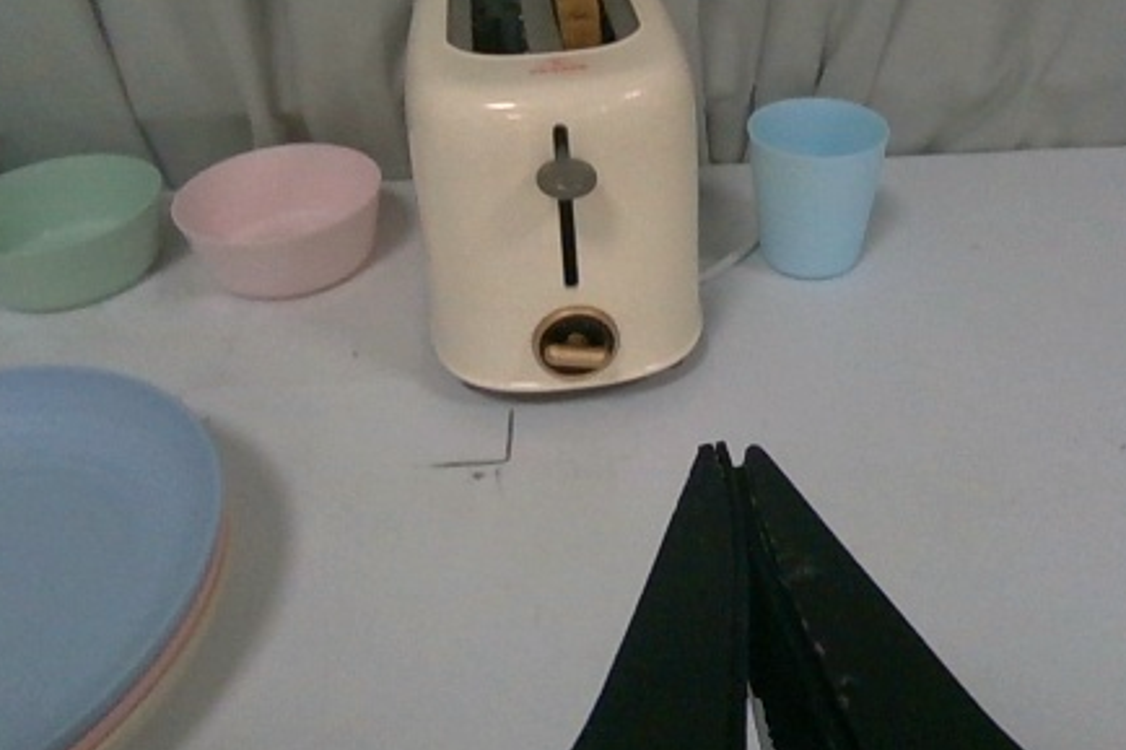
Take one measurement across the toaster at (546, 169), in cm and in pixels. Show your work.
Real size: about 12.2 cm
Opposite edges: (414, 181), (696, 157)
Apparent size = sqrt((696 - 414)^2 + (181 - 157)^2) = 283 px
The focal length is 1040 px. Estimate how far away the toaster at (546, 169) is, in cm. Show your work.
Distance from the camera = focal length * real size / apparent size = 1040 * 12.2 / 283 = 44.8 cm
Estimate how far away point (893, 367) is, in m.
0.514
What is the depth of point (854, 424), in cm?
47.8
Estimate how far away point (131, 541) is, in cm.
41.6
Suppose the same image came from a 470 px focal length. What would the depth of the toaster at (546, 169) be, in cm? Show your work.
Distance from the camera = focal length * real size / apparent size = 470 * 12.2 / 283 = 20.3 cm
